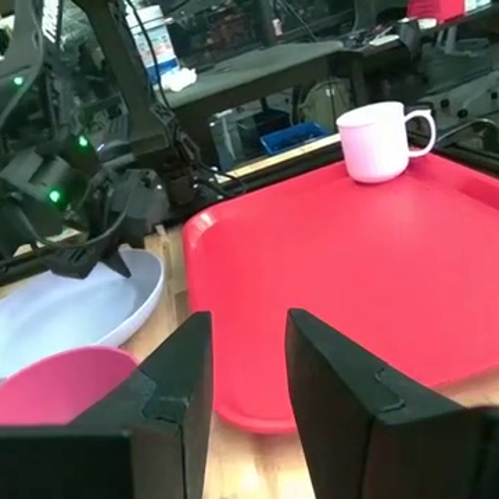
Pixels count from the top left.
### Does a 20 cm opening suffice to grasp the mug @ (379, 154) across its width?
yep

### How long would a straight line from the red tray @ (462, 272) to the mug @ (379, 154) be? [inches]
9.4 in

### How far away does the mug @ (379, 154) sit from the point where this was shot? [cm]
59.2 cm

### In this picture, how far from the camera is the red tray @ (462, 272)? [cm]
40.3 cm

